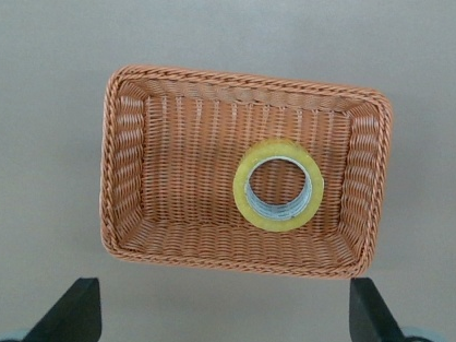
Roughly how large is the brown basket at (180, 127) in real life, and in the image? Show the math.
True size ≈ 34.2 cm
Opposite edges: (103, 160), (383, 185)
Size in pixels = √((383 − 103)² + (185 − 160)²) = 281 px
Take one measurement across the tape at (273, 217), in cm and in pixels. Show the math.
True size ≈ 10.9 cm
Opposite edges: (234, 185), (323, 185)
Size in pixels = 323 − 234 = 89 px
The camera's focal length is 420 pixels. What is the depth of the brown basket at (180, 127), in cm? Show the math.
Distance = focal length × true size ÷ size in pixels = 420 × 34.2 ÷ 281 = 51.1 cm
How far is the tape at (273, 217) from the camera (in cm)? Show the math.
Distance = focal length × true size ÷ size in pixels = 420 × 10.9 ÷ 89 = 51.4 cm
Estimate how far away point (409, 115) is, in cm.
56.9
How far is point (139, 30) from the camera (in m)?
0.543
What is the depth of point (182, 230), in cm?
57.3
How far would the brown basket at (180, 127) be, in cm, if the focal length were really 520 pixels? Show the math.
Distance = focal length × true size ÷ size in pixels = 520 × 34.2 ÷ 281 = 63.3 cm
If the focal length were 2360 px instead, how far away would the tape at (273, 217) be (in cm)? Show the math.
Distance = focal length × true size ÷ size in pixels = 2360 × 10.9 ÷ 89 = 289.0 cm
